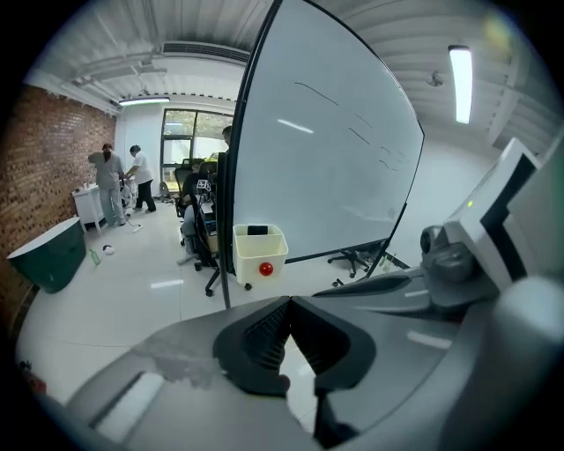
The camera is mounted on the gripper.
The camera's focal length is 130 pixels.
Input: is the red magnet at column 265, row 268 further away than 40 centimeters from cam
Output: no
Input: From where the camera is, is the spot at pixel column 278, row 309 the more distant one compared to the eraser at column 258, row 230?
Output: no
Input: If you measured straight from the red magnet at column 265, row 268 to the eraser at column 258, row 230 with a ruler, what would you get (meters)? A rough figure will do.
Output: 0.11 meters
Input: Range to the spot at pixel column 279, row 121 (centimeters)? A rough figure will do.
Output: 26 centimeters
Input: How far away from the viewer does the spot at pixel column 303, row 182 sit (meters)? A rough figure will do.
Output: 0.37 meters
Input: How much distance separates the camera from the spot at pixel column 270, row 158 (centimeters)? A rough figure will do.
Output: 30 centimeters
